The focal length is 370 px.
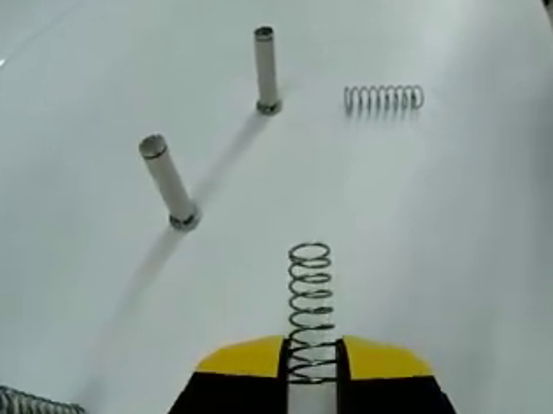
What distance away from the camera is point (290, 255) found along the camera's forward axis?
0.179m

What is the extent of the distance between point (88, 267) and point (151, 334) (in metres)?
0.054

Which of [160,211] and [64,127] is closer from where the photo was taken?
[160,211]

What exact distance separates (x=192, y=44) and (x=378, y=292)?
0.824ft

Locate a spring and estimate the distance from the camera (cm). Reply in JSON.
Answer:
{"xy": [309, 302], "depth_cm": 16.6}

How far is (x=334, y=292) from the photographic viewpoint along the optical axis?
0.550 feet

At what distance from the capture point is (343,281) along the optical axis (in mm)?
171

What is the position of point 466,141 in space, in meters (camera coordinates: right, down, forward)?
(0.121, -0.041, 0.214)

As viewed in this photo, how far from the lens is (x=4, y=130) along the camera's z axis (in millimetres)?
252

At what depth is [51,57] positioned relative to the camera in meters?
0.311

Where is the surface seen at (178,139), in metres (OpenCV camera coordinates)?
(-0.063, -0.042, 0.229)

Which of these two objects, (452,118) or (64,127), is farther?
(64,127)

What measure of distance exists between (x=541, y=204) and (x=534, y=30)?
0.254 meters

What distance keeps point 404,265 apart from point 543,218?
0.313 ft

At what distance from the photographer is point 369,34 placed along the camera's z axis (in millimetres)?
288

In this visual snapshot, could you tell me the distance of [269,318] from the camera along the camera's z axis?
0.535 feet

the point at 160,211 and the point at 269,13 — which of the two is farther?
the point at 269,13

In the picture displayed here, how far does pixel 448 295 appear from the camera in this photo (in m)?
0.161
